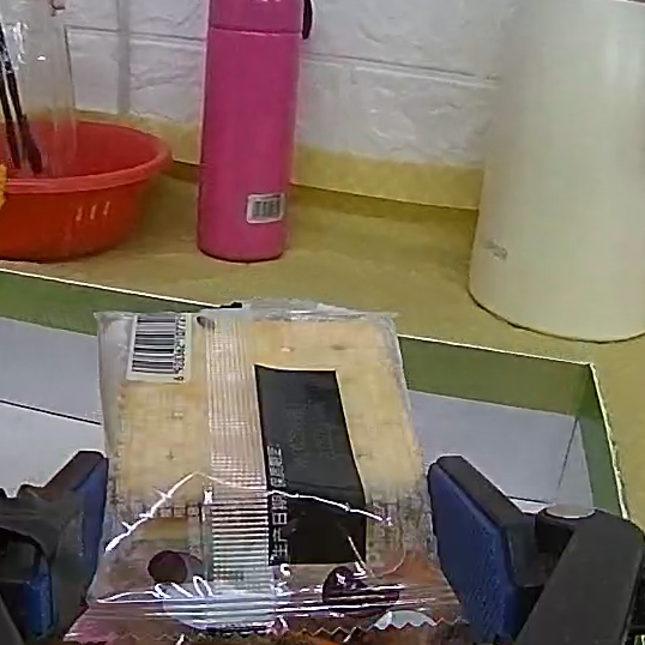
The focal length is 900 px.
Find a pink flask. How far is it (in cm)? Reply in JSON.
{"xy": [259, 4], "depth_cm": 56.7}
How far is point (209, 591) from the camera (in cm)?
13.2
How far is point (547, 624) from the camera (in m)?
0.072
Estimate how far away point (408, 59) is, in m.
0.638
